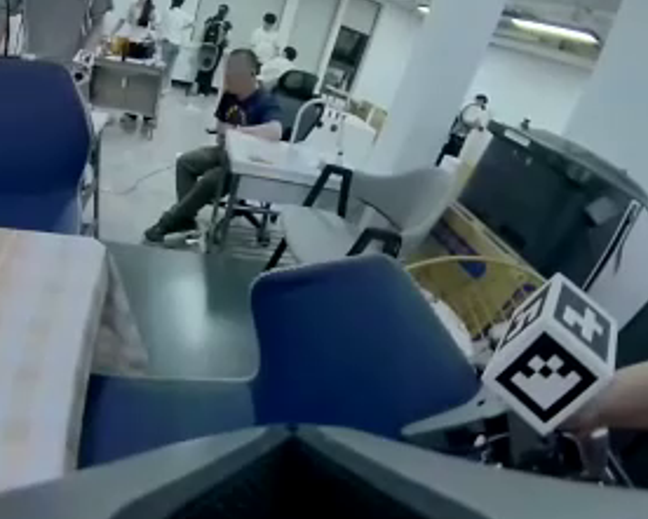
Question: Estimate the distance between the camera and the surface at column 167, row 205.
Answer: 2.34 metres.

Question: Is the surface at column 513, row 160 or the surface at column 203, row 257 the nearer one?
Answer: The surface at column 513, row 160.

Question: Please report the distance between the lens and the surface at column 562, row 257.
Answer: 1.10 metres.

Question: Of the two, the surface at column 351, row 135 and the surface at column 127, row 348, which one is farther back?
Answer: The surface at column 351, row 135.

Question: What depth would a depth sensor at the camera report for the surface at column 228, row 214?
Answer: 1.56 metres.

